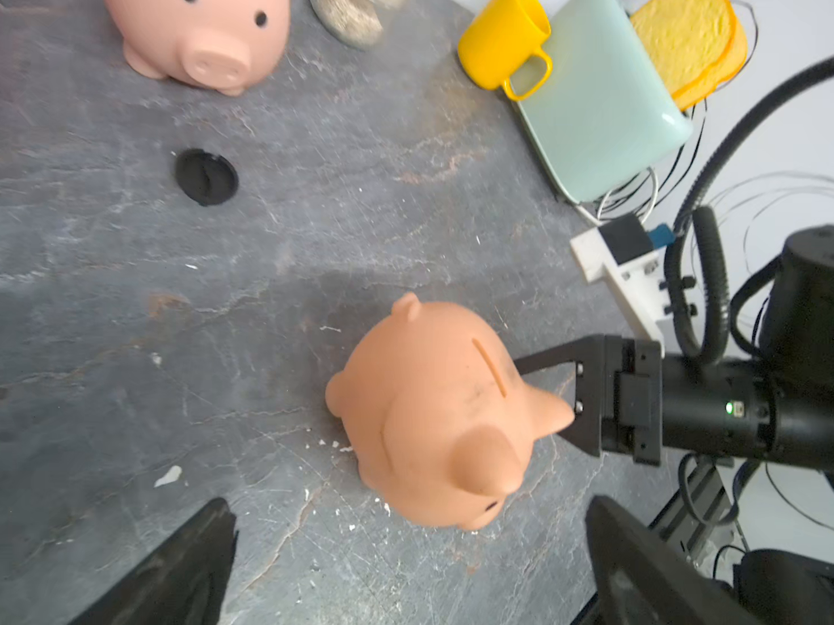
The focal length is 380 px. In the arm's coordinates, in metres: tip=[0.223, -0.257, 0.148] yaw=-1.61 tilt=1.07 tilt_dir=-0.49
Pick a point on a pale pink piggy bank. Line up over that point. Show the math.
Pale pink piggy bank: pixel (198, 2)
Where the gripper would land: (237, 492)
Gap right in the image: about -0.078 m
Gap up in the image: about 0.213 m
Image right, in the arm's axes = (cos(yaw), sin(yaw)) = (cos(-1.61), sin(-1.61)) = (-0.039, -0.999)
Image up, in the arm's axes = (-sin(yaw), cos(yaw)) = (0.999, -0.039)
Move = gap right * image right + gap up * image up = -0.078 * (-0.039, -0.999) + 0.213 * (0.999, -0.039) = (0.216, 0.070) m
Goal = tip + move = (0.223, -0.257) + (0.216, 0.070) = (0.439, -0.187) m
Length of the move = sqrt(0.216^2 + 0.070^2) = 0.227 m
Lined up already (within 0.02 m)? 0.227 >= 0.02, so no
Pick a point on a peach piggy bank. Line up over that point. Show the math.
Peach piggy bank: pixel (439, 410)
Where the gripper would land: (237, 492)
Gap right in the image: about 0.047 m
Gap up in the image: about 0.030 m
Image right, in the arm's axes = (cos(yaw), sin(yaw)) = (cos(-1.61), sin(-1.61)) = (-0.039, -0.999)
Image up, in the arm's axes = (-sin(yaw), cos(yaw)) = (0.999, -0.039)
Move = gap right * image right + gap up * image up = 0.047 * (-0.039, -0.999) + 0.030 * (0.999, -0.039) = (0.028, -0.048) m
Goal = tip + move = (0.223, -0.257) + (0.028, -0.048) = (0.251, -0.305) m
Length of the move = sqrt(0.028^2 + (-0.048)^2) = 0.056 m
Lined up already (within 0.02 m)? 0.056 >= 0.02, so no
